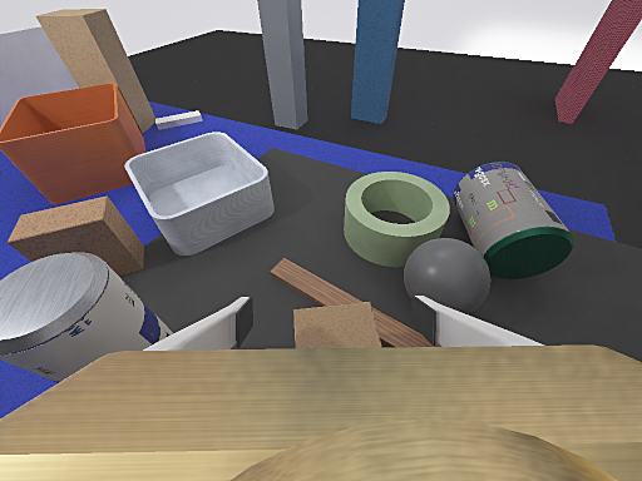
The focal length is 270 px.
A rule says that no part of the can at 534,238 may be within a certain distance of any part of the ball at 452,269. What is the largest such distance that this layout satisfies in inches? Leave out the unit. 0.6
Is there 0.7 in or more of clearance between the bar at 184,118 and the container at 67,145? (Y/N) Y
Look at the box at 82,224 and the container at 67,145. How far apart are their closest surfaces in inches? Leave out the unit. 5.5
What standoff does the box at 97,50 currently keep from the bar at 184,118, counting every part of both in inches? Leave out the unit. 0.4
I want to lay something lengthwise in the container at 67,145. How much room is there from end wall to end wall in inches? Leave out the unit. 6.3
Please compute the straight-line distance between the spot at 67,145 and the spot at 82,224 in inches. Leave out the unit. 7.2
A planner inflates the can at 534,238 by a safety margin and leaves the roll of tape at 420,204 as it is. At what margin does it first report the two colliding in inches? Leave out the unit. 0.8
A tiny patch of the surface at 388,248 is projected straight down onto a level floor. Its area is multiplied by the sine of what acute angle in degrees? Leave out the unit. 0
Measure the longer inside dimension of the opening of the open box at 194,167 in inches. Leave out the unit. 5.6
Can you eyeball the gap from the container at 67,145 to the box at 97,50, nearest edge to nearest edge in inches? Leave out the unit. 0.3
